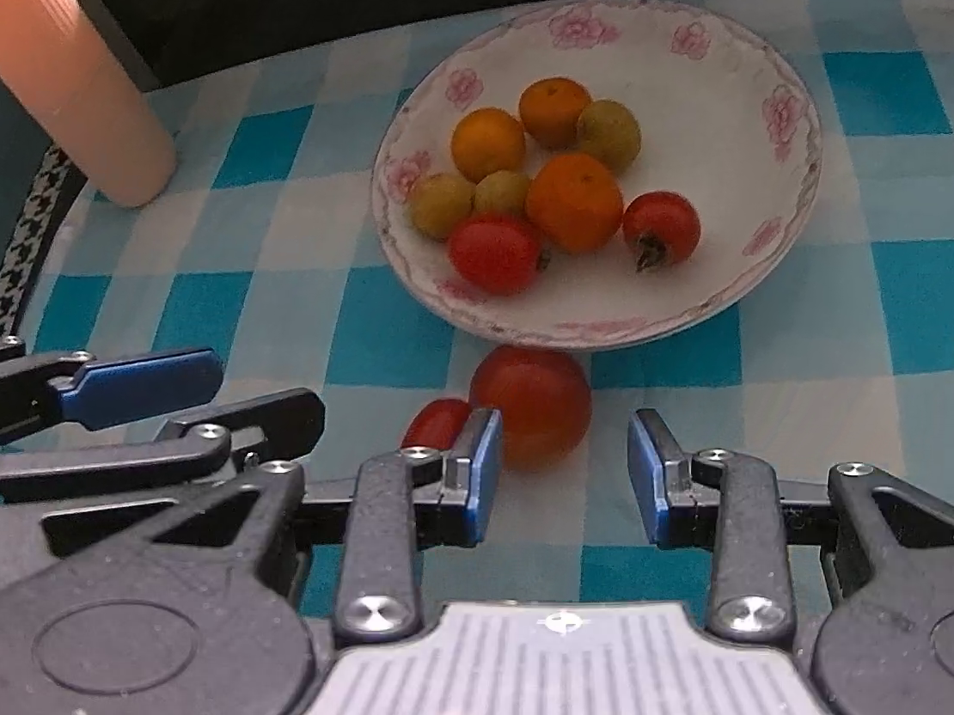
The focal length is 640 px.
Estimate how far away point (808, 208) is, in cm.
21.1
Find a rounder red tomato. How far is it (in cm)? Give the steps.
Location: (541, 394)
Opposite edges: (505, 345), (564, 456)
Apparent size = sqrt((564 - 505)**2 + (456 - 345)**2) = 126 px
True size ~ 4.1 cm
Distance from the camera = focal length * true size / apparent size = 640 * 4.1 / 126 = 20.8 cm
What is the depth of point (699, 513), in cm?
9.5
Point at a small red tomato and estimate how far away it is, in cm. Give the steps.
Location: (661, 227)
Opposite edges: (623, 235), (699, 221)
Apparent size = sqrt((699 - 623)**2 + (235 - 221)**2) = 77 px
True size ~ 2.8 cm
Distance from the camera = focal length * true size / apparent size = 640 * 2.8 / 77 = 23.3 cm
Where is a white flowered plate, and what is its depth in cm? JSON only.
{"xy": [728, 119], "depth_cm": 26.8}
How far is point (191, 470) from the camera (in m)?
0.106
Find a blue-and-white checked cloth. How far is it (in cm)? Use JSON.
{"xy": [943, 332], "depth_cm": 21.1}
